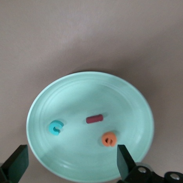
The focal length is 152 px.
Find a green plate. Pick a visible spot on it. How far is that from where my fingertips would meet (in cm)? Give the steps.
Where the fingertips would meet: at (73, 148), depth ≈ 16.4 cm
Green plate: at (73, 93), depth ≈ 23.7 cm
Forward = object depth − fingertip depth = 23.7 − 16.4 = 7.3 cm
Right of the fingertips ≈ -0.3 cm
Down from the fingertips ≈ -5.8 cm
Distance = √(forward² + right² + down²) = √(7.3² + (-0.3)² + (-5.8)²) = 9.3 cm
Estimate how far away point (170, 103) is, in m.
0.25
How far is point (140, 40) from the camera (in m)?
0.22
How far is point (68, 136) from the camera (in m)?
0.26
